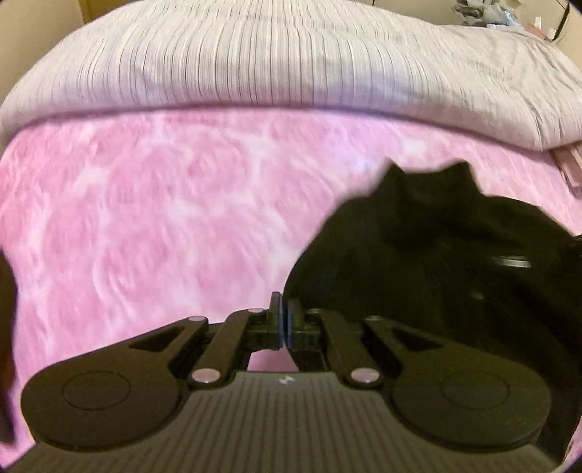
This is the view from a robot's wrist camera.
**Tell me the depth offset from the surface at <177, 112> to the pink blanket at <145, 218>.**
-94 mm

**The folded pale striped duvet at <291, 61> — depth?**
370 mm

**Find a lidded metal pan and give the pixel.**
Not in the image

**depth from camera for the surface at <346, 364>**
69 mm

